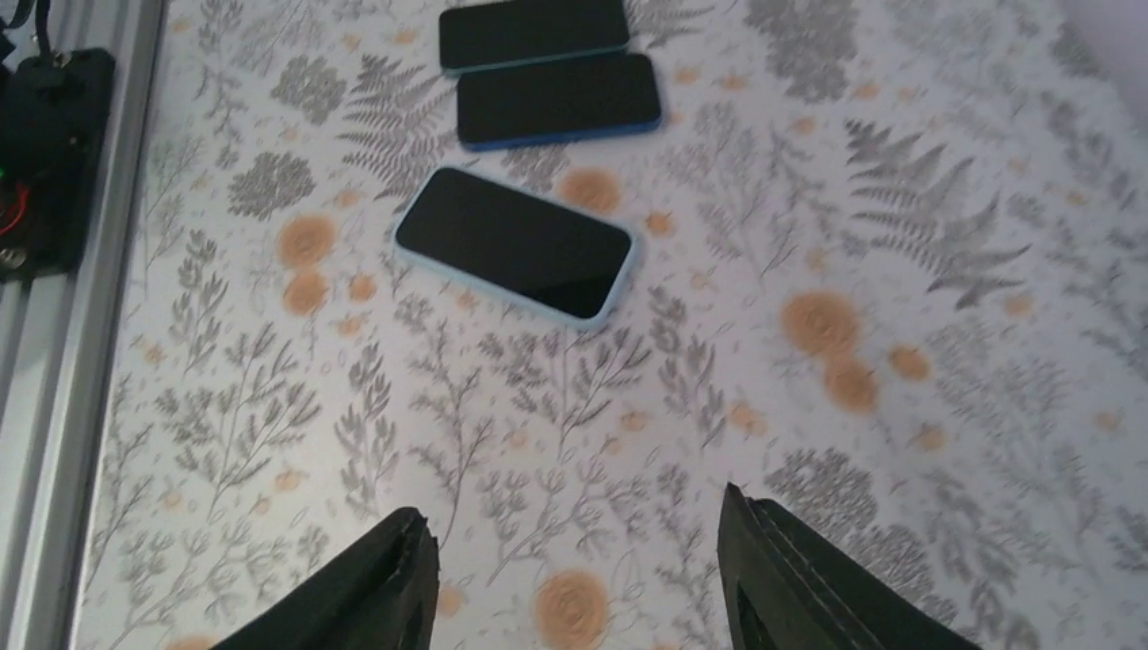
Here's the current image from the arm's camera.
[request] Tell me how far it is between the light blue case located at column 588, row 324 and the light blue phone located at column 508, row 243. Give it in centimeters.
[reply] 7.5
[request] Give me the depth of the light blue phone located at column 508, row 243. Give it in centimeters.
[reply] 37.3
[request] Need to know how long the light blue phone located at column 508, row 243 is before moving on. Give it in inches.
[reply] 6.0
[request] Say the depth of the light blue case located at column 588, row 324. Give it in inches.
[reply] 14.0
